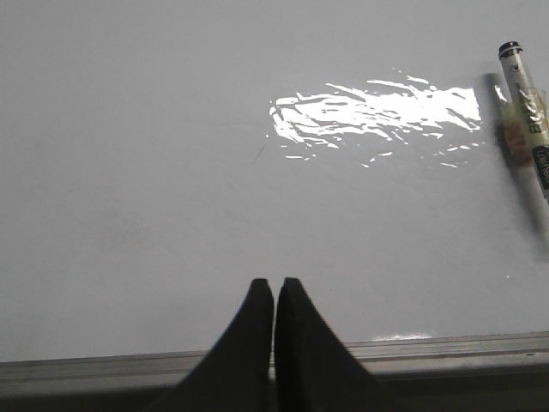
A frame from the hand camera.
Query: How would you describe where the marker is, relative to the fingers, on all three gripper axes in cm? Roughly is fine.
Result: Right by 18cm, up by 2cm and forward by 20cm
